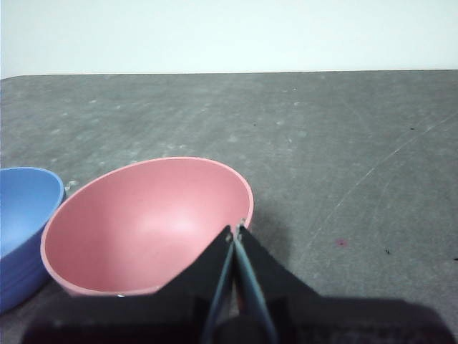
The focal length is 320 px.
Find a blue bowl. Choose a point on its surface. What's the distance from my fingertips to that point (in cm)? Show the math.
Where the fingertips would meet: pixel (234, 233), depth ≈ 13.4 cm
Blue bowl: pixel (32, 193), depth ≈ 31.2 cm
Forward = object depth - fingertip depth = 31.2 - 13.4 = 17.8 cm
Right of the fingertips ≈ -19.4 cm
Down from the fingertips ≈ -0.5 cm
Straight-line distance = sqrt(forward^2 + right^2 + down^2) = sqrt(17.8^2 + (-19.4)^2 + (-0.5)^2) = 26.3 cm
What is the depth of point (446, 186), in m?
0.342
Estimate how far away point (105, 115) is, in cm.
60.6
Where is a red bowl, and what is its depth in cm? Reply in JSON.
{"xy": [129, 231], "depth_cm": 27.7}
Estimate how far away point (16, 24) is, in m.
0.836
